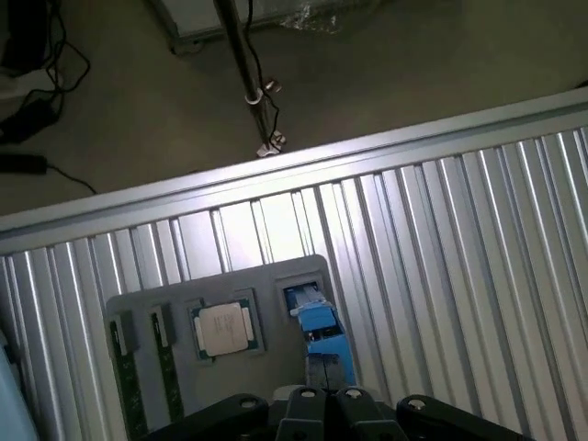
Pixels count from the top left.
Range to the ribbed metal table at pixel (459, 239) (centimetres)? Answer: Approx. 34.1 cm
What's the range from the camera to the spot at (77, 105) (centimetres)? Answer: Approx. 117.7 cm
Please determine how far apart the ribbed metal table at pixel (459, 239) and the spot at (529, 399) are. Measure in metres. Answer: Approx. 0.160 m
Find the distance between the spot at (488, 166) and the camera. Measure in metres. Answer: Approx. 0.346 m
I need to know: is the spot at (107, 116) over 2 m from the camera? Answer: No
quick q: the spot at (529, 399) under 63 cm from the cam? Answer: Yes
